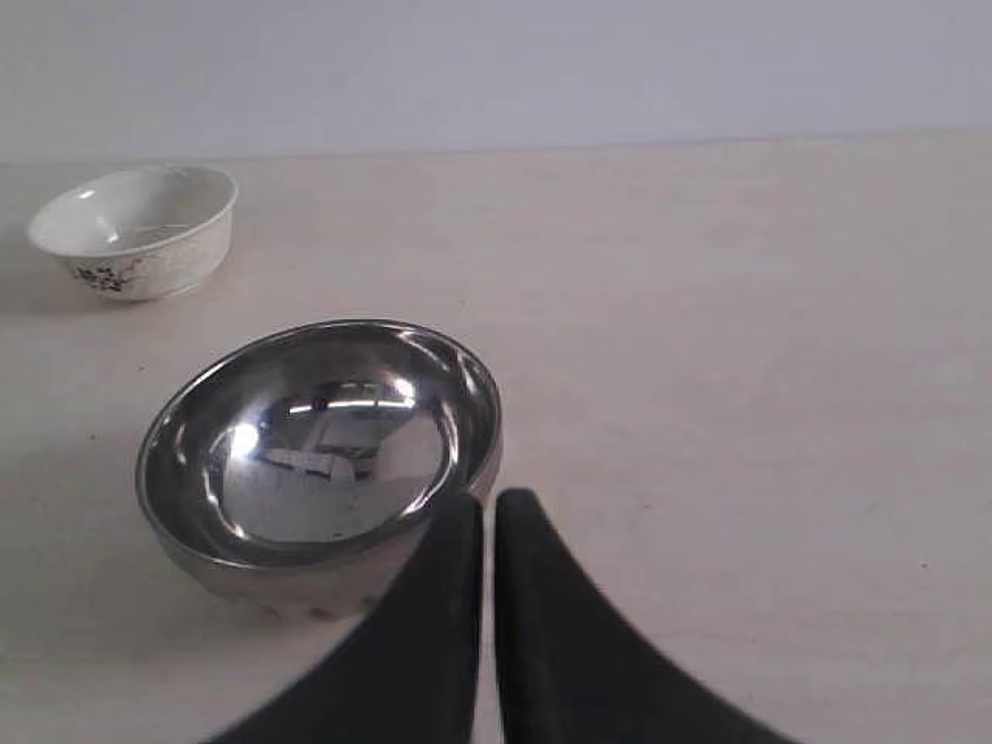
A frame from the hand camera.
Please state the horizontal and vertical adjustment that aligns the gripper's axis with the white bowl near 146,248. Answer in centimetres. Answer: 19.8 left; 3.4 down
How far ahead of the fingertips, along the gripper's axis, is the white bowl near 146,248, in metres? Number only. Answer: 0.339
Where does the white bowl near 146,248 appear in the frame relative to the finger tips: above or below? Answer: above
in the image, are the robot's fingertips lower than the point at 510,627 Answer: no
